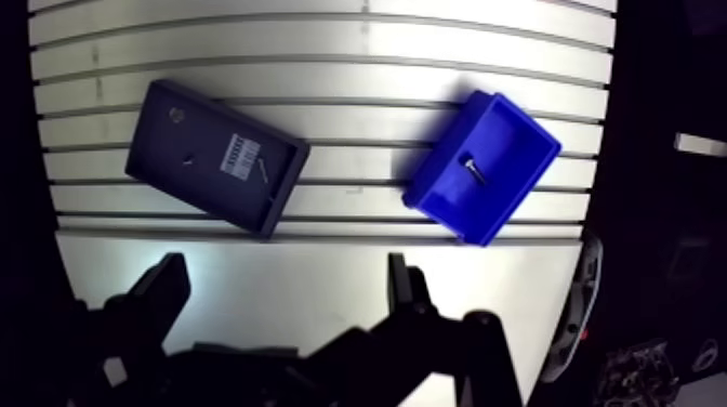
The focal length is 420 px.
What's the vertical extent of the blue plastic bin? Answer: About 7.1 cm
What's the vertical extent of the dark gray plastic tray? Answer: About 2.5 cm
